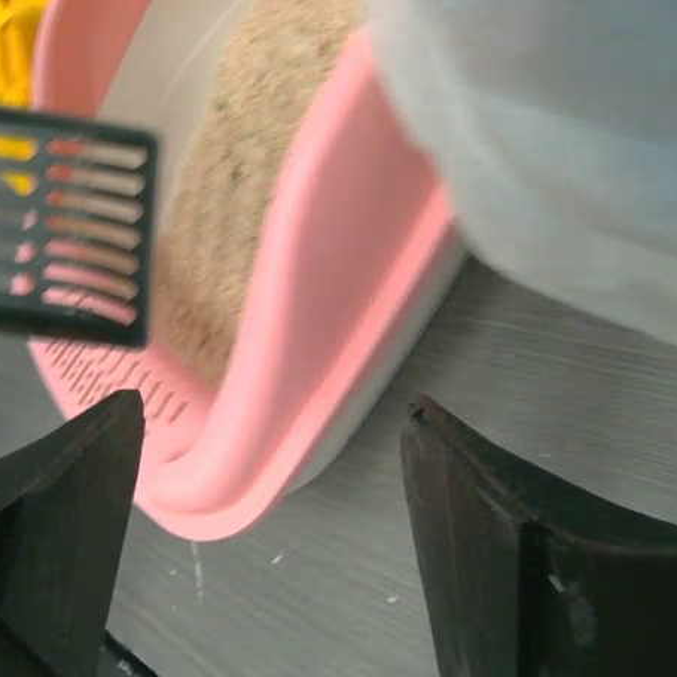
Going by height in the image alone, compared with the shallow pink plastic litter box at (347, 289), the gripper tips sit lower.
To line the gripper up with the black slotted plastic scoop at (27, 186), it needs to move 10.6 centimeters left.
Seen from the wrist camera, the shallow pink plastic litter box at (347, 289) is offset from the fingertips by 3.1 centimeters right.
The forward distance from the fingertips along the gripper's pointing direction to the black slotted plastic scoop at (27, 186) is 14.3 centimeters.
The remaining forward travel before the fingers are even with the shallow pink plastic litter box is 9.9 centimeters.
